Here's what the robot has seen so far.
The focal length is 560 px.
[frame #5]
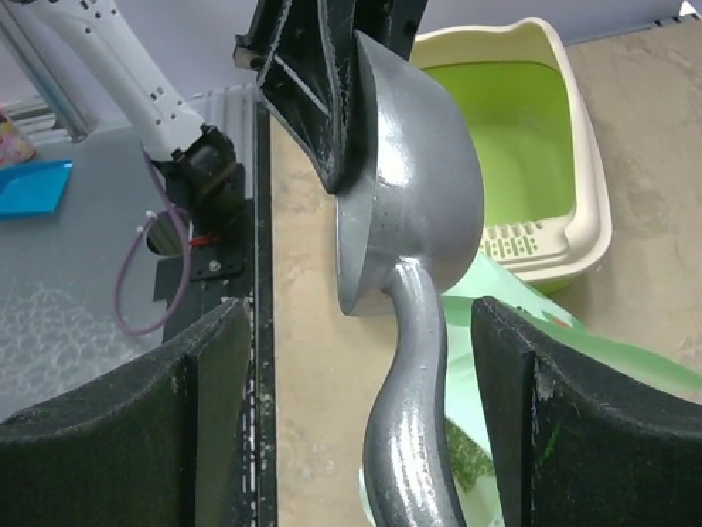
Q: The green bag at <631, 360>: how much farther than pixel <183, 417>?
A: ~8.5 inches
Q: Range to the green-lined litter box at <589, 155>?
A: ~22.2 inches
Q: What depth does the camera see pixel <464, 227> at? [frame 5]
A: ~6.6 inches
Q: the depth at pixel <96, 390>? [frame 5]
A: ~3.4 inches
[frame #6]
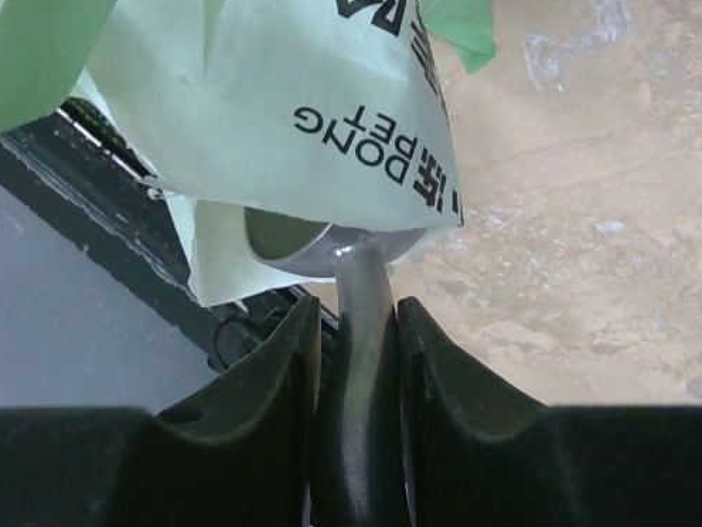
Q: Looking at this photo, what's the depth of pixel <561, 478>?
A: ~1.4 inches
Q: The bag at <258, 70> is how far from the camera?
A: ~4.9 inches
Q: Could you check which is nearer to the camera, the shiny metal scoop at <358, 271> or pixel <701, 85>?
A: the shiny metal scoop at <358, 271>
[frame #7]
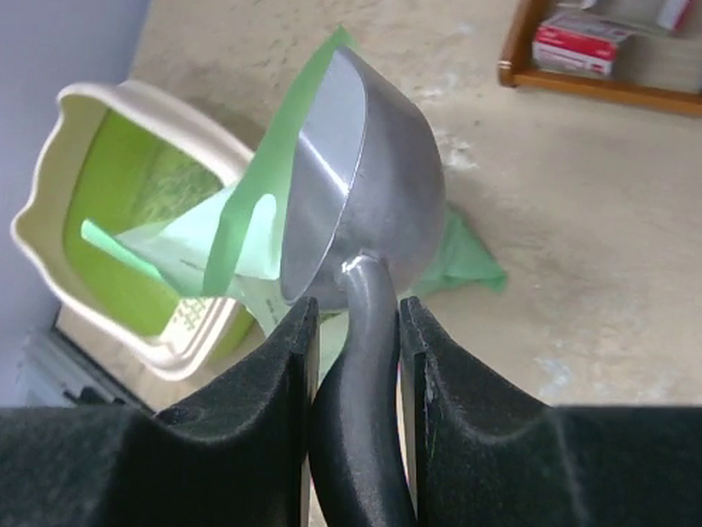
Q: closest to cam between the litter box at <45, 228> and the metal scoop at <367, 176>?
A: the metal scoop
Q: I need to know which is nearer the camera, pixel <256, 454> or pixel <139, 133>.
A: pixel <256, 454>
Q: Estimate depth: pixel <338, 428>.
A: ~4.3 inches
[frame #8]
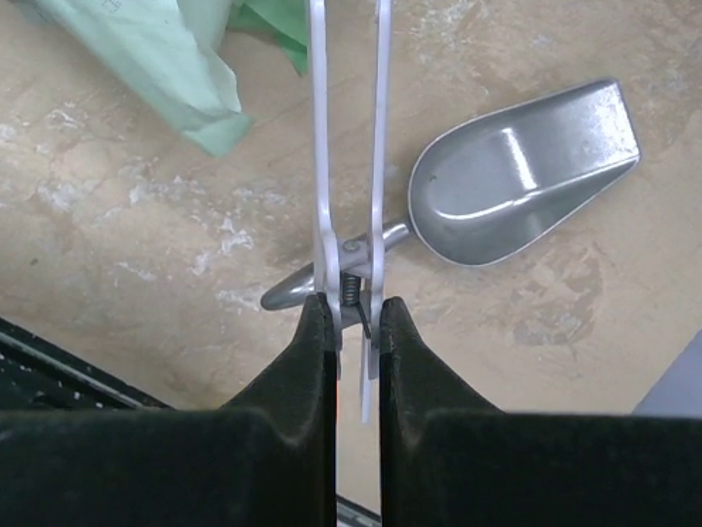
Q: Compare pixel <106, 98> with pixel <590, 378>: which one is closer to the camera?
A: pixel <106, 98>
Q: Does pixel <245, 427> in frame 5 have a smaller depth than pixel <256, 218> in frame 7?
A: no
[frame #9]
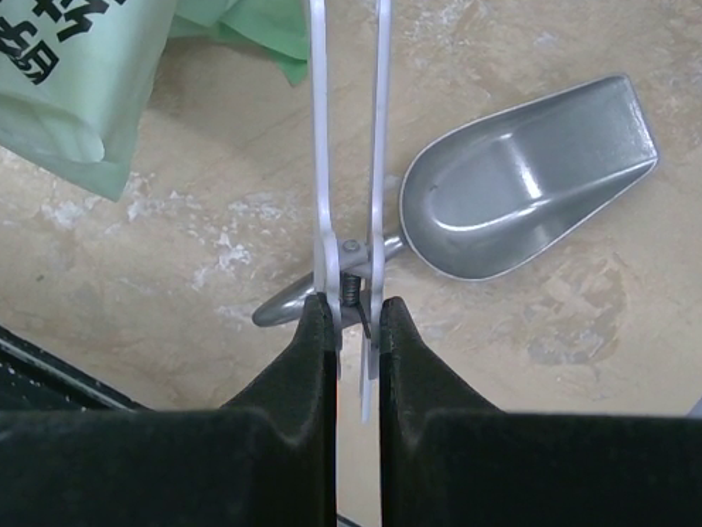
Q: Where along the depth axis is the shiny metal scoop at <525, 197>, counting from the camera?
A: ~12.6 inches
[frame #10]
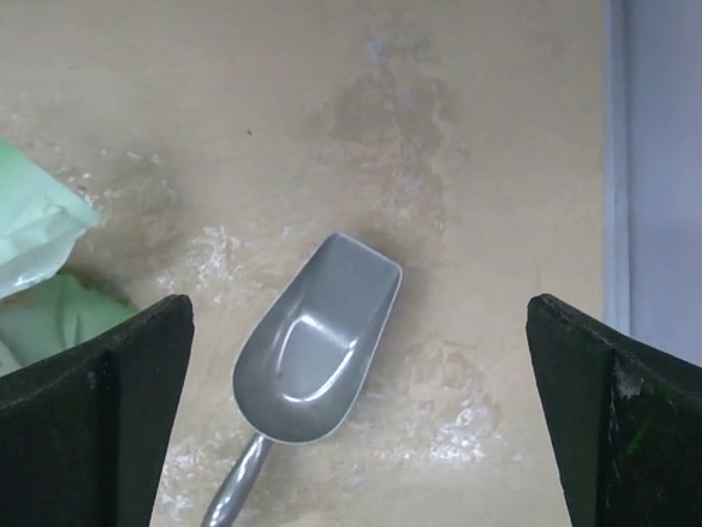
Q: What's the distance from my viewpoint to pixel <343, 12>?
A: ~15.0 inches
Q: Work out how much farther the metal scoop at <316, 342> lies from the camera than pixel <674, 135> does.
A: ~2.6 inches
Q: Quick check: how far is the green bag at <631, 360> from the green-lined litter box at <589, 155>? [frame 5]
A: ~12.4 inches
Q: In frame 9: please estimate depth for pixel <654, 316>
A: ~13.4 inches
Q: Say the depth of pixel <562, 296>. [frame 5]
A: ~24.0 inches
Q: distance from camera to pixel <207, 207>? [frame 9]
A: ~13.1 inches
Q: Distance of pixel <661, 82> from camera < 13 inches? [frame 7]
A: no
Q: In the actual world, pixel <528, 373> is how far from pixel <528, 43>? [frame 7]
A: ~11.5 inches
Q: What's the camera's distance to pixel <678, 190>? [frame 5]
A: ~26.1 inches
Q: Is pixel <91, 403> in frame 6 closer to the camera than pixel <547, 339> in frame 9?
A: no
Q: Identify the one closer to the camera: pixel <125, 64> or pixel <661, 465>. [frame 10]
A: pixel <661, 465>
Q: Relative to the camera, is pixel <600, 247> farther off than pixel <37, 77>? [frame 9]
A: yes
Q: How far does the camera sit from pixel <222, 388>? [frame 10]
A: ~16.0 inches
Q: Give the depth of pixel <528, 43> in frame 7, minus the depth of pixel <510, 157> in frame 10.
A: 4.2 inches
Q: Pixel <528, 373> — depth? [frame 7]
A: ~19.1 inches
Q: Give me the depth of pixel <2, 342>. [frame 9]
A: ~14.1 inches
